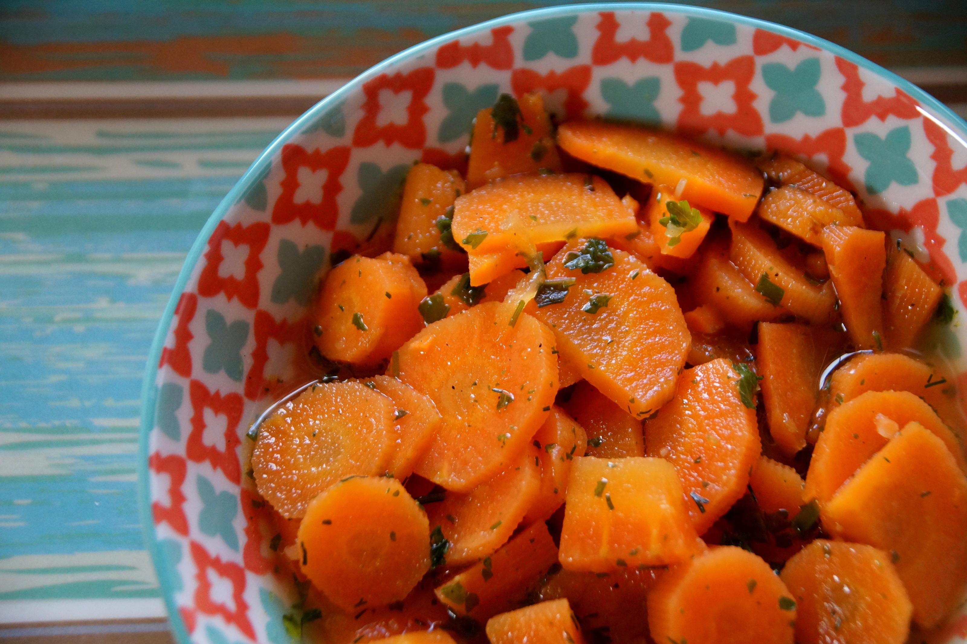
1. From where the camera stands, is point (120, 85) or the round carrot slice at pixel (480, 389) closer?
The round carrot slice at pixel (480, 389) is closer.
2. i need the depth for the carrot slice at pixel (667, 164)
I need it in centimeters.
15cm, roughly.
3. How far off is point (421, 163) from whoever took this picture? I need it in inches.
I'd say 6in.
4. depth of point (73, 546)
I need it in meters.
That's 0.17m.
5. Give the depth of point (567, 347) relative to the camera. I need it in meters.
0.15m, roughly.
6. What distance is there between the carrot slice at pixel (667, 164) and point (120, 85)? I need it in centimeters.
Somewhere around 12cm.
